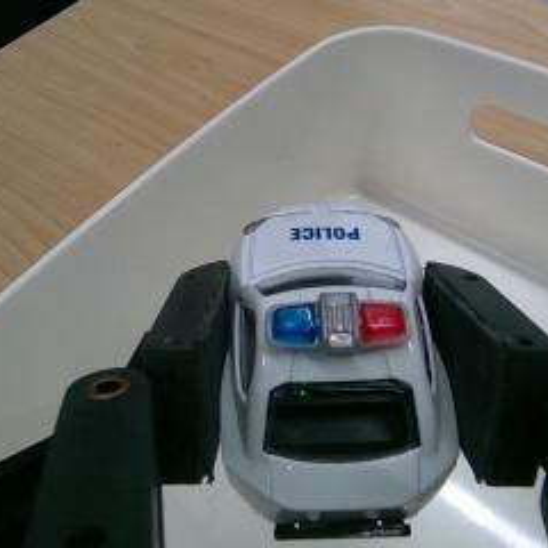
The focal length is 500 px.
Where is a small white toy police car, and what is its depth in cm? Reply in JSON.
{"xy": [336, 400], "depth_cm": 7.9}
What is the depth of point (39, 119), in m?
0.351
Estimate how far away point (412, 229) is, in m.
0.267
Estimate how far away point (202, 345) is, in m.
0.072
